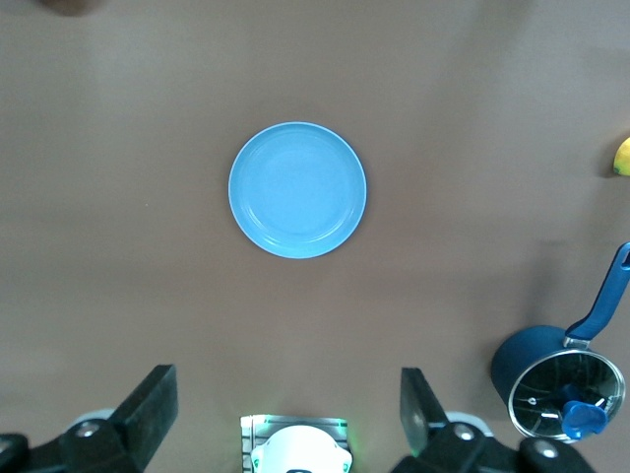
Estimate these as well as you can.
camera range to the blue plate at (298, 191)	0.568 m
EE-frame vertical error the blue plate	up by 0.081 m
